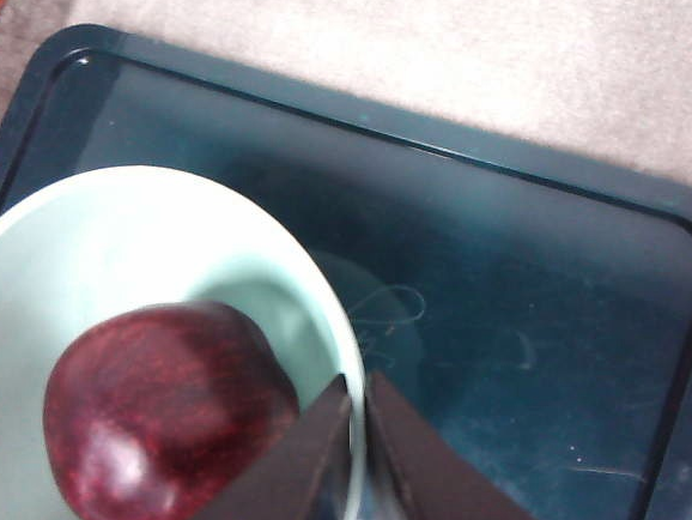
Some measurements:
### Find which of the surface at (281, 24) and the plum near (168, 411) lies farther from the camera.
The surface at (281, 24).

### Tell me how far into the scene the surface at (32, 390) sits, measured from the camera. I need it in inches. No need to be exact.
6in.

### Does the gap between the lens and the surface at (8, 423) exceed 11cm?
Yes.

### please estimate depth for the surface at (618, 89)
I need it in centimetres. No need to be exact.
17cm.

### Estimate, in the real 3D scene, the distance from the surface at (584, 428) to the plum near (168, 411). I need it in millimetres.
117mm.

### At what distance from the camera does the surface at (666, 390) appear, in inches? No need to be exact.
6in.

